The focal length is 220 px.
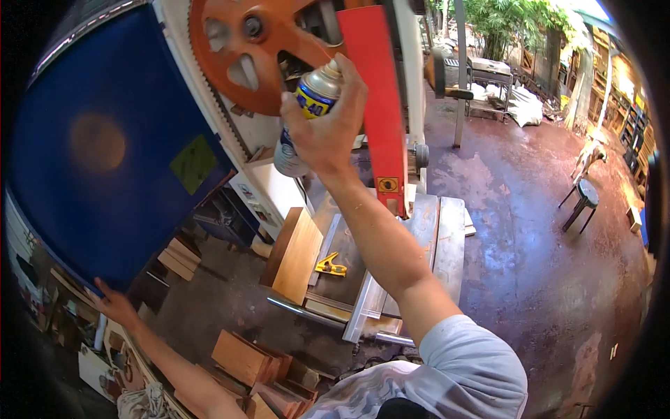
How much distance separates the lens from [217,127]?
1.509 feet

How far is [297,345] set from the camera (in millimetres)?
1300

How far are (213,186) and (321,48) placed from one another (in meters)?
0.44

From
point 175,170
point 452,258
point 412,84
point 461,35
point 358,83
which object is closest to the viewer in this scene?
point 358,83

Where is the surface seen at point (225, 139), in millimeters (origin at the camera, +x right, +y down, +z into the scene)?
(-288, -172, 494)

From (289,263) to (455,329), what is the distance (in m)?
0.47

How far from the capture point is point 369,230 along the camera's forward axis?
0.947ft

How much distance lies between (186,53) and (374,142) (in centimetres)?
46.7

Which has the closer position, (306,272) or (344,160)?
(344,160)

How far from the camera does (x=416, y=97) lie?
26.6cm

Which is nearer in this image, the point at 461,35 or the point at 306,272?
the point at 306,272

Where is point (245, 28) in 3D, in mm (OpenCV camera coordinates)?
(-151, -299, 246)

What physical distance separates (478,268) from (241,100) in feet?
5.71

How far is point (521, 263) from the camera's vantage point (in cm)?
122.8

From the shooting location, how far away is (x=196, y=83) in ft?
1.18

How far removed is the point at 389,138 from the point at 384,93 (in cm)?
8.2

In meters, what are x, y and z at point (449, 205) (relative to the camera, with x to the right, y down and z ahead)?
(0.443, 0.000, 0.750)

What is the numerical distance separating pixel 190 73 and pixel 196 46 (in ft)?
0.22

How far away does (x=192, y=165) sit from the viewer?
435mm

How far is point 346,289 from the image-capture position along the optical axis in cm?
65.3

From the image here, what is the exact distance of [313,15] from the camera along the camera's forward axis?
0.982 ft

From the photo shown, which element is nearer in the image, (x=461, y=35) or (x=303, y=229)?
(x=303, y=229)

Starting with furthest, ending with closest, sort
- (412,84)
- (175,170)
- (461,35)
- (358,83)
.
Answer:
(461,35) > (175,170) > (412,84) > (358,83)
